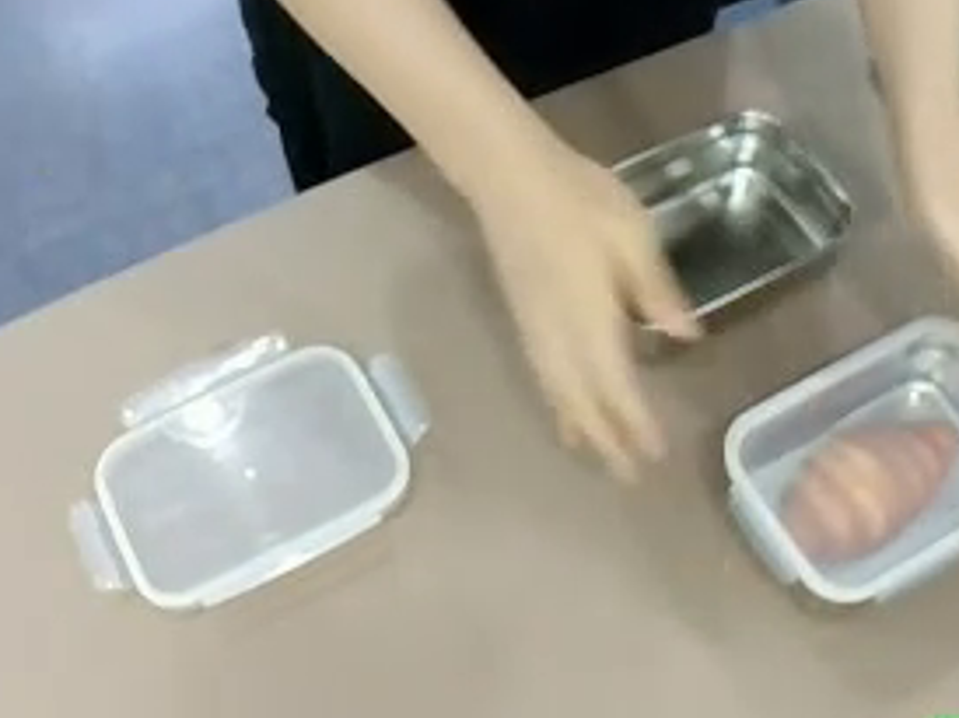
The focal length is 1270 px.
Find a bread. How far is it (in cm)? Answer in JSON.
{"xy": [855, 495], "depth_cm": 74.1}
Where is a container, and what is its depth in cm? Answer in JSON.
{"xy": [925, 373], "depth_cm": 80.0}
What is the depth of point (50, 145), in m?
2.086
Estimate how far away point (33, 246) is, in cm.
198.7
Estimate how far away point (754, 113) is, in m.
0.861
